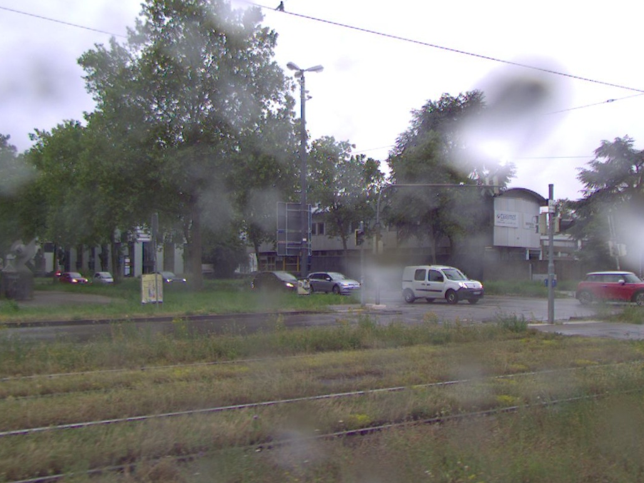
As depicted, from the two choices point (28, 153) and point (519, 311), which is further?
point (28, 153)

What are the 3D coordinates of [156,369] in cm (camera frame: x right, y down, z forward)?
(-230, 171, 848)

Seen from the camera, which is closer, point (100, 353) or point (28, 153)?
point (100, 353)

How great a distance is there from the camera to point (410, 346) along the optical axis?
10689mm

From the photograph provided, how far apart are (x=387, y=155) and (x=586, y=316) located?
117 ft

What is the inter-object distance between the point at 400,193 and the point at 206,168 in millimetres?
19676

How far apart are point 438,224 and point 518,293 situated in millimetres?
23287

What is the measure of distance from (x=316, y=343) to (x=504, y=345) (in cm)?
331

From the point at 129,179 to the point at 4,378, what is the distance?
1171 inches

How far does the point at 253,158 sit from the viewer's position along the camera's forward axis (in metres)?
34.3

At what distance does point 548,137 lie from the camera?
1691cm

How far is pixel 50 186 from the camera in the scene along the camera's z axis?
43.4 m

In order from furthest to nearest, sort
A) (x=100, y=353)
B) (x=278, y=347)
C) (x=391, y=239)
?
(x=391, y=239)
(x=278, y=347)
(x=100, y=353)

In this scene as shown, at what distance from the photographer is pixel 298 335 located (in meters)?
11.5

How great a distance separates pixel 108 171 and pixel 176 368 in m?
28.7

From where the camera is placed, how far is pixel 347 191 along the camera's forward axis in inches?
2263

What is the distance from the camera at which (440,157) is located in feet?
167

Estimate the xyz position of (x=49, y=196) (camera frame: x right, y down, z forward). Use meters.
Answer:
(-22.09, -3.53, 50.09)

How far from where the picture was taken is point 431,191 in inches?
2141

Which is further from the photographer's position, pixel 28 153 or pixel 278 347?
pixel 28 153

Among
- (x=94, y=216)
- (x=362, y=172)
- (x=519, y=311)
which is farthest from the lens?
(x=362, y=172)

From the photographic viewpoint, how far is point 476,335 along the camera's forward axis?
1324 centimetres

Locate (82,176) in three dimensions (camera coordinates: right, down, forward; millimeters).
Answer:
(-14921, -3901, 38474)
